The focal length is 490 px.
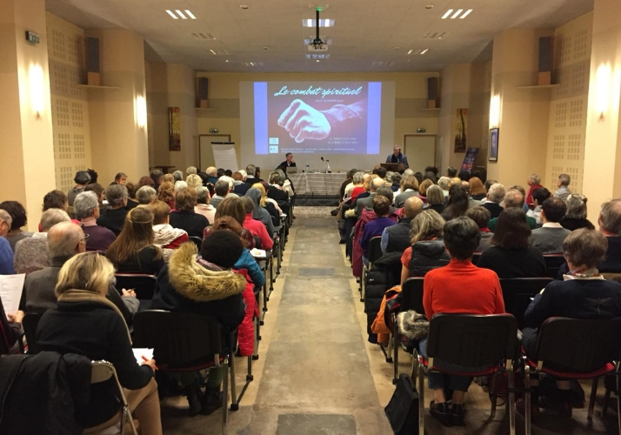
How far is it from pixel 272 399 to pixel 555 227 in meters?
2.44

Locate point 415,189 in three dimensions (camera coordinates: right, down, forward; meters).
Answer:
(1.37, -0.37, 6.34)

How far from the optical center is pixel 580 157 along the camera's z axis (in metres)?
8.59

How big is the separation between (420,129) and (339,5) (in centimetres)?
837

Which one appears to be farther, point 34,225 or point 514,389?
point 34,225

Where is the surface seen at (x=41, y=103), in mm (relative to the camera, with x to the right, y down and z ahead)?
(-3766, -1588, 6801)

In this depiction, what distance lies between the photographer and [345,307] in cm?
513

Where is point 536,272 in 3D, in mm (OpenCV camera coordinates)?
(1427, 349, 3074)

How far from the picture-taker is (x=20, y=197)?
21.2 feet

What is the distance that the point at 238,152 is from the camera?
51.8 ft

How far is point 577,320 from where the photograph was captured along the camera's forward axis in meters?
2.31

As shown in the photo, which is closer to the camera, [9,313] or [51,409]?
[51,409]

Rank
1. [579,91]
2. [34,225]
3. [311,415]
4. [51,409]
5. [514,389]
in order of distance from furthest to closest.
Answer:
[579,91]
[34,225]
[311,415]
[514,389]
[51,409]

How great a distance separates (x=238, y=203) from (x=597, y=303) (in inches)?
109

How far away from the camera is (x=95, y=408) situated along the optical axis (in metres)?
1.99

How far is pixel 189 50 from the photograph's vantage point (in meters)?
11.8

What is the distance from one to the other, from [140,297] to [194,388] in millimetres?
662

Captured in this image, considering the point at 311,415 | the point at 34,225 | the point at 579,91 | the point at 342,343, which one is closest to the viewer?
the point at 311,415

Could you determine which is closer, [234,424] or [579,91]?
[234,424]

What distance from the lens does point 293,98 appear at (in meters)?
15.0

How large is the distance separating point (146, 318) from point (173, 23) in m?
7.93

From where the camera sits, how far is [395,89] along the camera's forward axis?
15.3 m

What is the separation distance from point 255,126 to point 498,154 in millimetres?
7949
